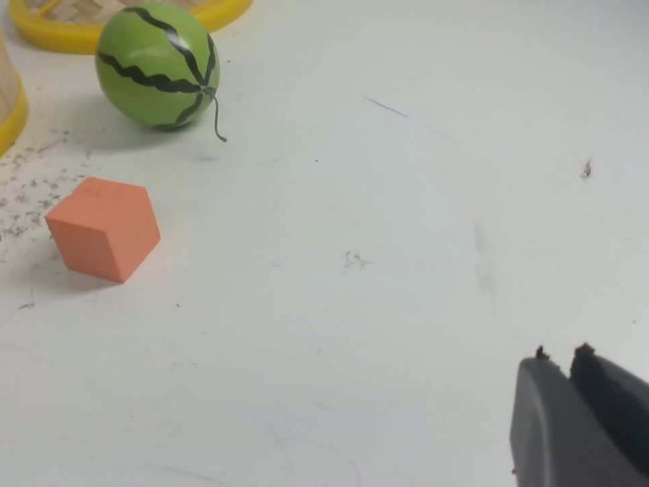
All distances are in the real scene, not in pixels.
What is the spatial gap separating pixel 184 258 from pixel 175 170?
82mm

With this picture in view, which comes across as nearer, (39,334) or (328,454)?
(328,454)

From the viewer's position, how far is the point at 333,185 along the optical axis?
362mm

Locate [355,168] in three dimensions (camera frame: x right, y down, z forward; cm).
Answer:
(1.9, -4.6, 37.4)

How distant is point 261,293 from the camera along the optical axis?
0.302 m

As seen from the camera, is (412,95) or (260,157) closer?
(260,157)

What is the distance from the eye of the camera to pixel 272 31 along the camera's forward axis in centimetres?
52.3

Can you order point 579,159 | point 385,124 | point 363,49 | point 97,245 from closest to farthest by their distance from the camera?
point 97,245, point 579,159, point 385,124, point 363,49

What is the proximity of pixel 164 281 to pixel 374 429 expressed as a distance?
13.3cm

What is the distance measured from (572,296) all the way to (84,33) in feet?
1.375

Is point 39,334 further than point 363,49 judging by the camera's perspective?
No

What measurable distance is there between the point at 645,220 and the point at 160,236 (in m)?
0.260

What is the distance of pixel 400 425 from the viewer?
0.806ft

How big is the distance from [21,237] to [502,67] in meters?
0.345

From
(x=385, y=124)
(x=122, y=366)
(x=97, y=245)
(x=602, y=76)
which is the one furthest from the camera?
(x=602, y=76)

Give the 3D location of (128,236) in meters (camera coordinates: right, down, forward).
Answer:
(-0.097, -0.004, 0.305)

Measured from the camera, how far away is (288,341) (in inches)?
11.00

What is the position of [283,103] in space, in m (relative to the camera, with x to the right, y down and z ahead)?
(-0.029, -0.099, 0.435)

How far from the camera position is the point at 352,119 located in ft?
1.361

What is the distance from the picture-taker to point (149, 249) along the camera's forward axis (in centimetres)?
32.5

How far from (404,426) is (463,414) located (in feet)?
0.081

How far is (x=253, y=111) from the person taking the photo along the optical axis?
0.429 metres

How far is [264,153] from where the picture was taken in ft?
1.278
